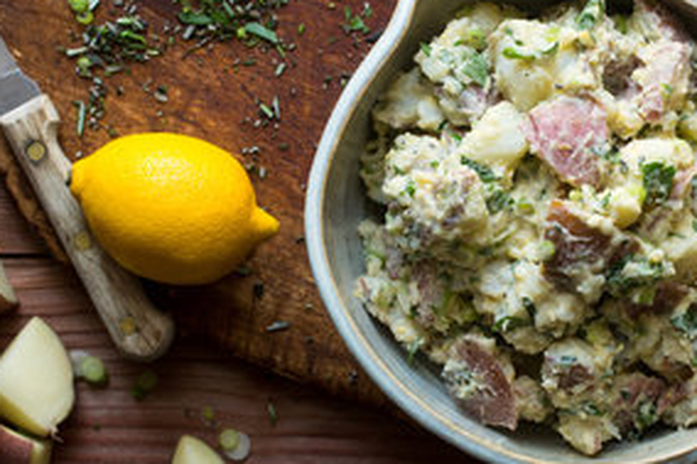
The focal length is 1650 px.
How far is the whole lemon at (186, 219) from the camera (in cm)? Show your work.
Edge pixels: (126, 135), (217, 281)
True size ~ 6.6 cm
Apparent size = sqrt((217 - 126)**2 + (281 - 135)**2) = 172 px
Depth = focal length * true size / apparent size = 1650 * 6.6 / 172 = 63.3 cm
